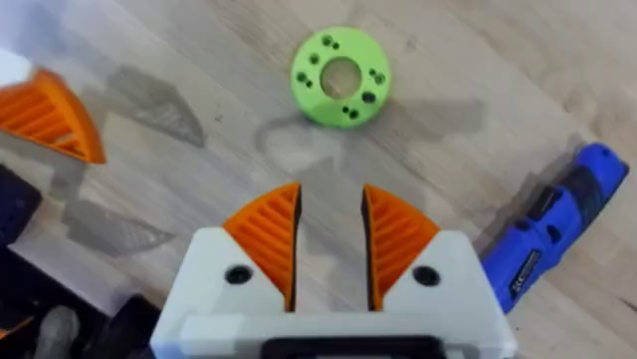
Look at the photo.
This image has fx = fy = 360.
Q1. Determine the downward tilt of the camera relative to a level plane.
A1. 78°

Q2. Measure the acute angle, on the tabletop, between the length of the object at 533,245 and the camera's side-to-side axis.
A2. 53°

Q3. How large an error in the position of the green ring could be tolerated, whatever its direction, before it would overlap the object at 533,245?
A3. 165 millimetres

